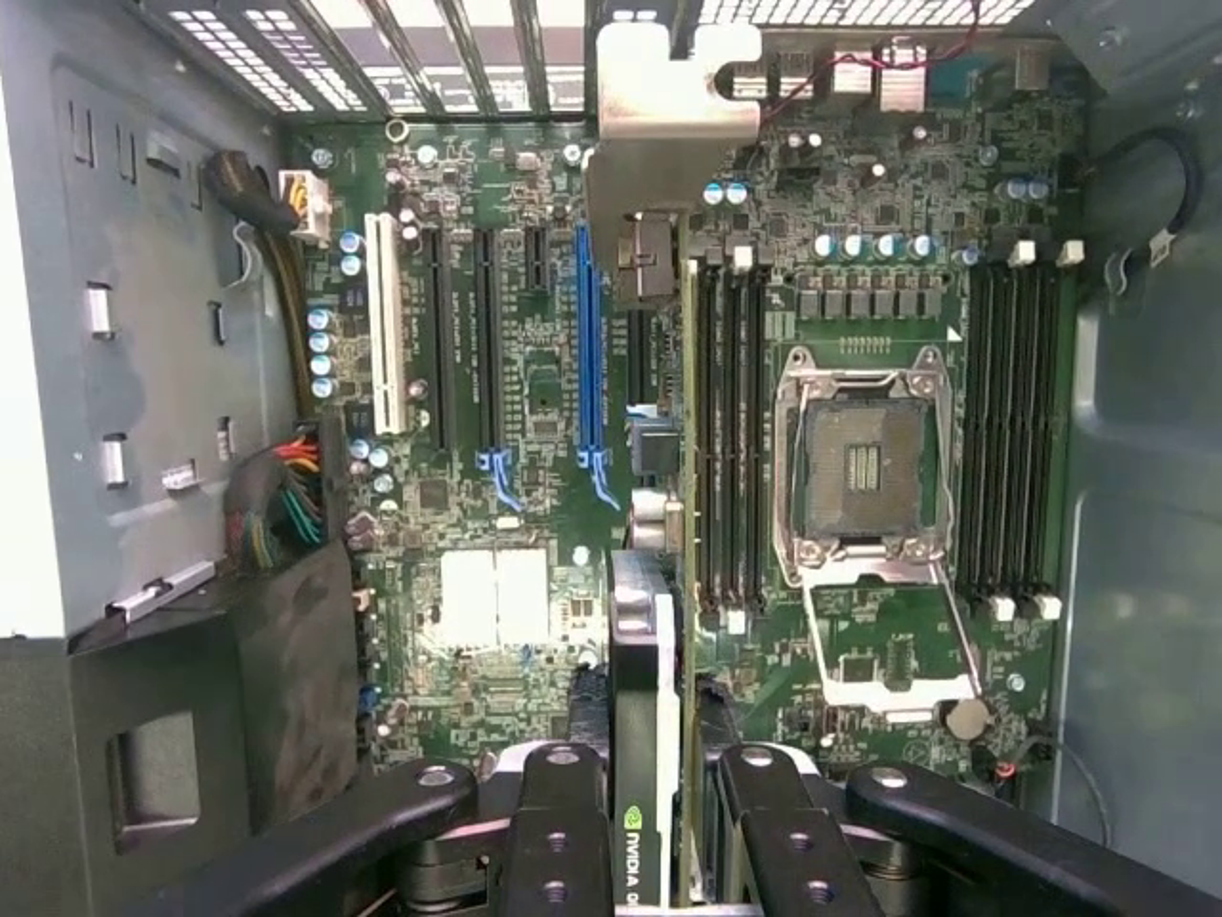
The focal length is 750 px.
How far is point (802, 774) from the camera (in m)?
0.11
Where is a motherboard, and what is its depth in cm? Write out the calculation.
Pixel: (871, 247)
Edges: (349, 472), (1065, 418)
Apparent size = √((1065 − 349)² + (472 − 418)²) = 718 px
True size ≈ 30.4 cm
Depth = focal length × true size ÷ apparent size = 750 × 30.4 ÷ 718 = 31.8 cm
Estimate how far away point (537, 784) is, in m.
0.10
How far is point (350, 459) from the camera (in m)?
0.31
